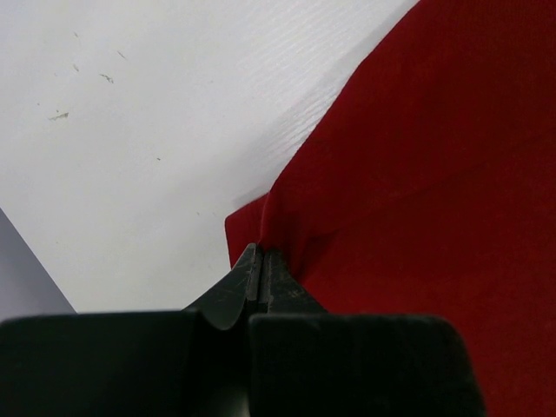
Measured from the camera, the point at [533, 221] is 16 cm away.
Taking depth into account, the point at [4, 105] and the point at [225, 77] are 19 cm apart.
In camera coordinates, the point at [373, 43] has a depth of 17 cm.
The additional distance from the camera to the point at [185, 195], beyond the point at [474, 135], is 8 cm.
